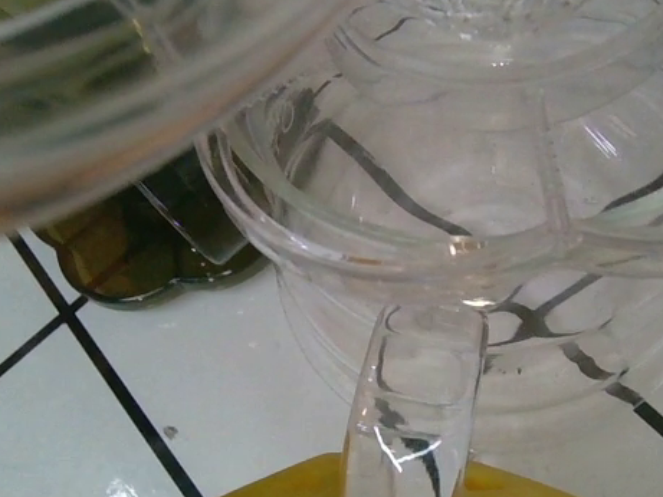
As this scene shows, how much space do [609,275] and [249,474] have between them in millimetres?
111

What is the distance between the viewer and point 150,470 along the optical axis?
0.157 metres

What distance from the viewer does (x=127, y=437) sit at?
16.2 centimetres

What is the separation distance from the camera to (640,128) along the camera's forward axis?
0.535 ft

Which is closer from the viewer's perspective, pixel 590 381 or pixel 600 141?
pixel 590 381

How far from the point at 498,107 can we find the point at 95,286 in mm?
135

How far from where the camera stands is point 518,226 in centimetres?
16.2

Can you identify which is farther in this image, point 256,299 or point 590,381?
point 256,299

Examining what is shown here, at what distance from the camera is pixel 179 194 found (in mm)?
162

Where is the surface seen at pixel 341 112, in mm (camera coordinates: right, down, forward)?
(4, -45, 190)

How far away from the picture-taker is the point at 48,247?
7.72 inches

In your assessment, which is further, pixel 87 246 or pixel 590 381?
pixel 87 246

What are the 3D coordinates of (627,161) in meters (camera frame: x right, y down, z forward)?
(0.087, -0.026, 0.160)

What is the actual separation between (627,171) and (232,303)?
0.122 m

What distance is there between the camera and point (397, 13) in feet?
0.655

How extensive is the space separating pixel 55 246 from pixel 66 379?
0.041 meters

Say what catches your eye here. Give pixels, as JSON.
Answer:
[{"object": "clear ribbed dripper", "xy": [496, 201]}]

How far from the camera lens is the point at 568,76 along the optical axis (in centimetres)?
17.2
